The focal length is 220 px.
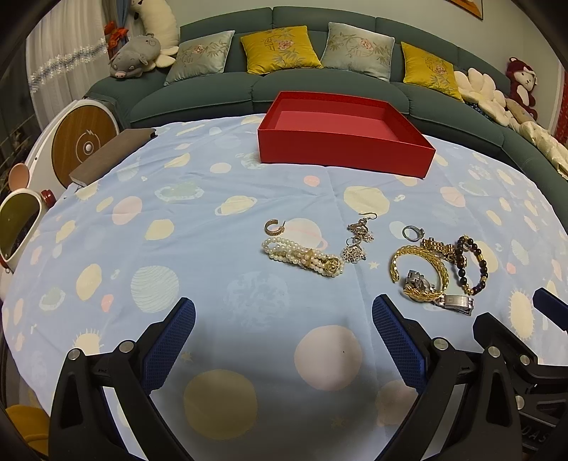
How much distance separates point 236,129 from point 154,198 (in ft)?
0.69

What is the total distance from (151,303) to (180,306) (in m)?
0.09

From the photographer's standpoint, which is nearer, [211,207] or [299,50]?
[211,207]

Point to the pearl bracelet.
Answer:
(302, 257)

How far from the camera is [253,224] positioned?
0.707 ft

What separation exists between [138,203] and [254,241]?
0.588 ft

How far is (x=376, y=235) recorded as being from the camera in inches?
8.01

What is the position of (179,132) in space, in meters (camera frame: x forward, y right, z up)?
(0.394, -0.228, 0.229)

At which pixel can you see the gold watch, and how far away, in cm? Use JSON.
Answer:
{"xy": [438, 246], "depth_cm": 18.4}

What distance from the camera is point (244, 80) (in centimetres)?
82.7

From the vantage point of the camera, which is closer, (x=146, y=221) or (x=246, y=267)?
(x=246, y=267)

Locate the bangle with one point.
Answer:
[419, 269]

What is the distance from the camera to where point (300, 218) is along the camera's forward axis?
21.9 cm

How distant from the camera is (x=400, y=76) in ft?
3.17

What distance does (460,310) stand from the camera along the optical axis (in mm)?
144

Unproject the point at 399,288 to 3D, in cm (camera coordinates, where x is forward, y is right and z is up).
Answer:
(16.5, 9.7, -4.3)

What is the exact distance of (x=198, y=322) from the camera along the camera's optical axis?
15.1cm

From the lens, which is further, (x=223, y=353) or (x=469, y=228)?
(x=469, y=228)

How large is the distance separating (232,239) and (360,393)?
6.63 inches

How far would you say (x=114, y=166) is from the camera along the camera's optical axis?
326 millimetres
